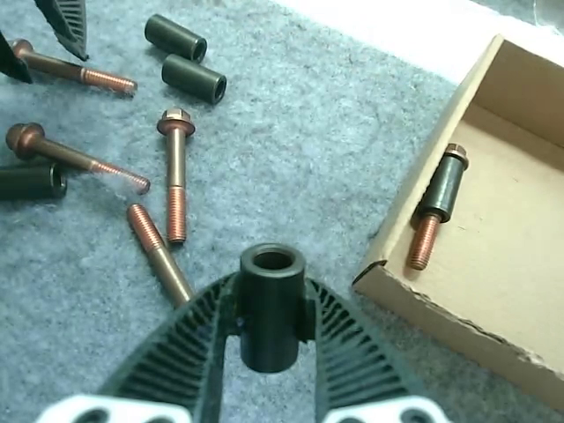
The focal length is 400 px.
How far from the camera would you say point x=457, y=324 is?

158 mm

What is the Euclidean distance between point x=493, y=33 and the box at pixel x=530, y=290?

187 mm

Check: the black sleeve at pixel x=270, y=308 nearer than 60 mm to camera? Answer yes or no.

No

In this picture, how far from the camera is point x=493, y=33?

287 mm

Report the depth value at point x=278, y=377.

187 mm

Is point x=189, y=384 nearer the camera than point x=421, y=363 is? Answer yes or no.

Yes

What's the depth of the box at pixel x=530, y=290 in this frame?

213 mm

